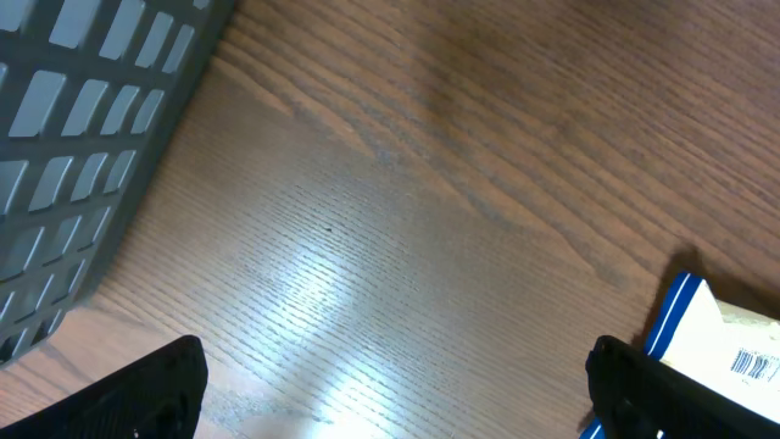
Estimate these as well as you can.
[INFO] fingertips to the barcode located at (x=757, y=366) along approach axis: 11.9 centimeters.
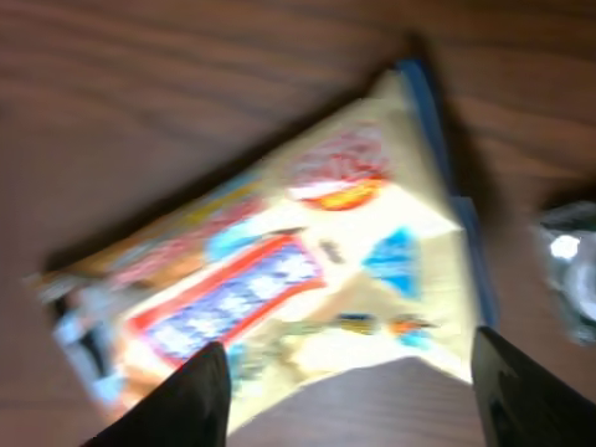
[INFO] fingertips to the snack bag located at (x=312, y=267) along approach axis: 7.5 centimeters.
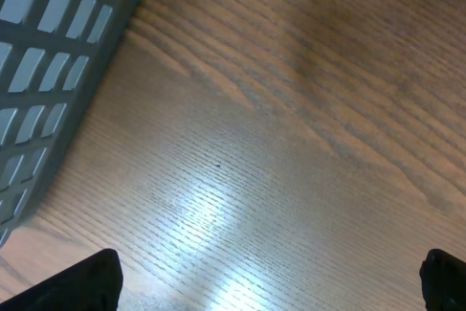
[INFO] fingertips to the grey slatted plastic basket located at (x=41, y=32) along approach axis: 9.5 centimeters.
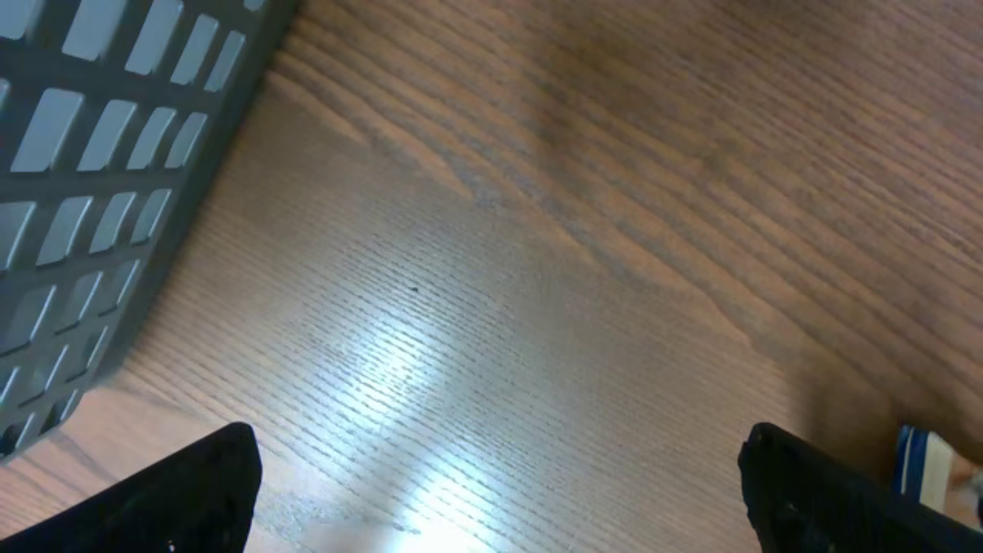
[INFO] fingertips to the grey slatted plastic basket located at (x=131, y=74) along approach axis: 9.5 centimeters.
